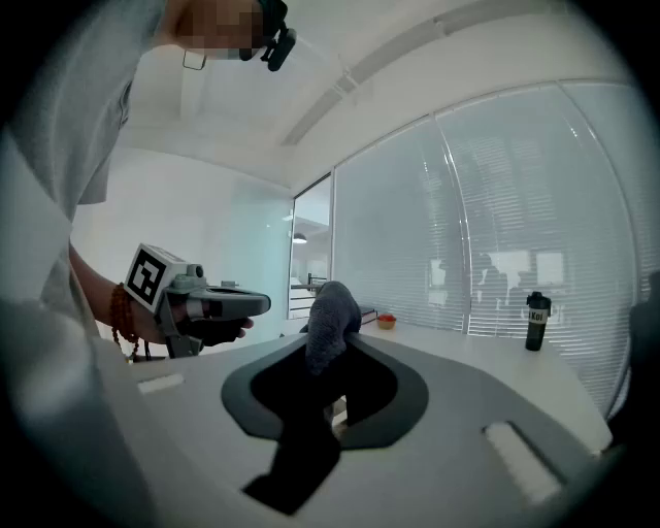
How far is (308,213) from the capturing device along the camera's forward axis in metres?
2.44

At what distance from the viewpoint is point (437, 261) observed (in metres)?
0.82

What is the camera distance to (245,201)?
1.86 meters

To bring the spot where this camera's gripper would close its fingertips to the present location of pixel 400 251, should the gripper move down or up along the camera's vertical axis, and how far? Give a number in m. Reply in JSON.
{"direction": "up", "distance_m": 0.115}

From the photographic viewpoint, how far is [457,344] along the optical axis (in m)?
0.50

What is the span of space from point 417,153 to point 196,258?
7.745 feet

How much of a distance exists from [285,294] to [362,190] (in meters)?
1.70

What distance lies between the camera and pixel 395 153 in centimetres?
108.8

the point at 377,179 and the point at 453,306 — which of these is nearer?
the point at 453,306

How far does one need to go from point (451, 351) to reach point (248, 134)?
3.14m

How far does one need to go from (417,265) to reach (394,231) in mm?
297

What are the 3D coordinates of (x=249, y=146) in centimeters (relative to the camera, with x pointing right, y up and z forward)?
(-121.8, 167.9, 185.5)

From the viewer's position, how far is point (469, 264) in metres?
0.68

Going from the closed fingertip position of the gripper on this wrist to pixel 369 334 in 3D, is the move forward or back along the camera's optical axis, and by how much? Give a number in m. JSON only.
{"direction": "forward", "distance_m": 0.598}

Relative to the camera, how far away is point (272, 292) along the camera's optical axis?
2050 millimetres

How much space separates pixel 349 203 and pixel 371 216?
0.33 m

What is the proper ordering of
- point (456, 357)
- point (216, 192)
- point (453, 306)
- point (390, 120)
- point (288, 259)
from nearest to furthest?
1. point (456, 357)
2. point (453, 306)
3. point (390, 120)
4. point (216, 192)
5. point (288, 259)

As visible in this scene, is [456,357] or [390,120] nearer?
[456,357]

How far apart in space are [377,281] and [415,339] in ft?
1.83

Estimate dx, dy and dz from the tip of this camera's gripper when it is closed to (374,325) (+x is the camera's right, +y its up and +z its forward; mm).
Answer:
(259, -326, 741)

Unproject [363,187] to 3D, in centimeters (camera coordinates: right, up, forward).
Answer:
(29.3, 66.4, 132.8)

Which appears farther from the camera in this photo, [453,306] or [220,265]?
[220,265]

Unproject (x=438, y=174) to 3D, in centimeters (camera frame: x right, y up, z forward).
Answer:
(70.5, 56.0, 82.9)

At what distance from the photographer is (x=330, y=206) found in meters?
1.64

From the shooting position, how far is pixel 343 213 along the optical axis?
1.48m

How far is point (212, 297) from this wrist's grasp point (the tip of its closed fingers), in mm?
116

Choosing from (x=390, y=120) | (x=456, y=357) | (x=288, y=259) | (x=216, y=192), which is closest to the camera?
(x=456, y=357)
